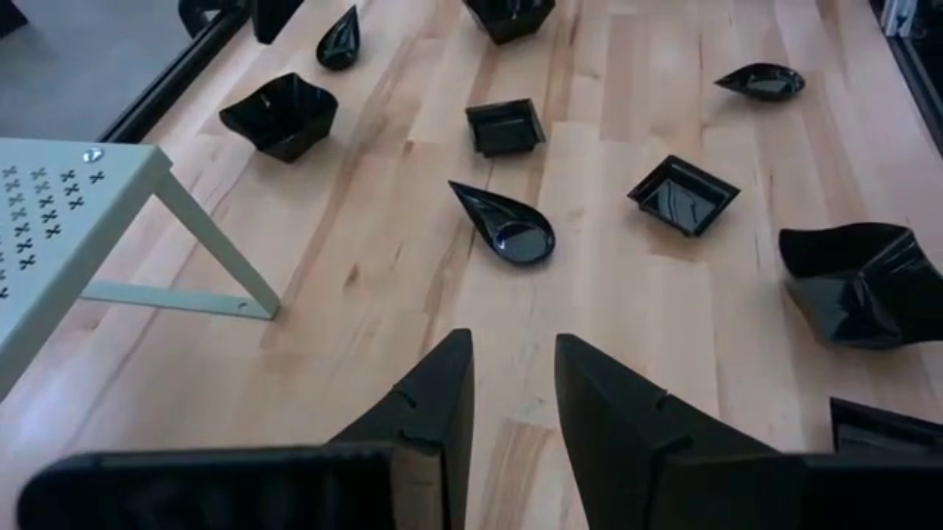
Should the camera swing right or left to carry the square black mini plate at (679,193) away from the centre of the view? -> left
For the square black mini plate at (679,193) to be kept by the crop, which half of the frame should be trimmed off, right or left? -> left
